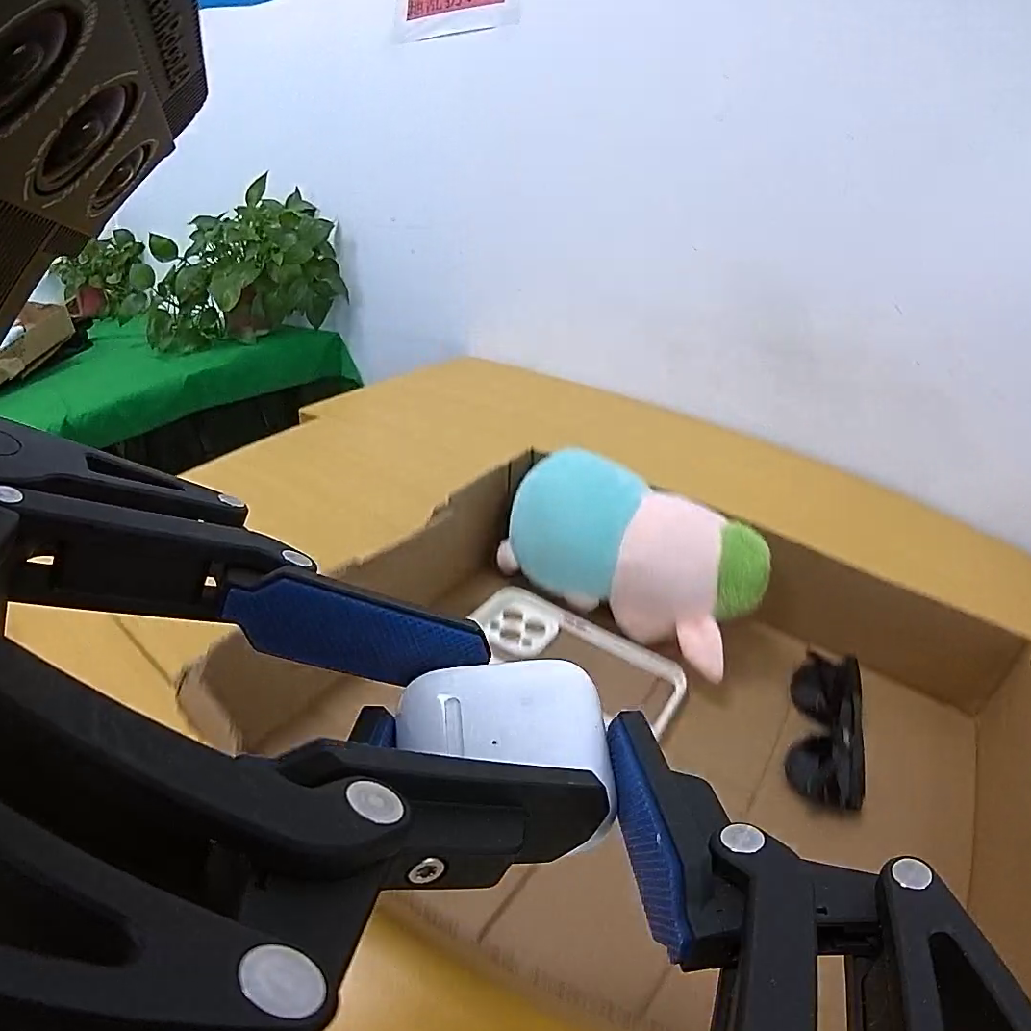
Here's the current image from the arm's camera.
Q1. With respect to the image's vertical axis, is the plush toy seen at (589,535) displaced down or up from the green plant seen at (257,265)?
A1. Down.

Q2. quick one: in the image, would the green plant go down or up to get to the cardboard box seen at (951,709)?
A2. Down.

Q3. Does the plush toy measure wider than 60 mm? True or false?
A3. True.

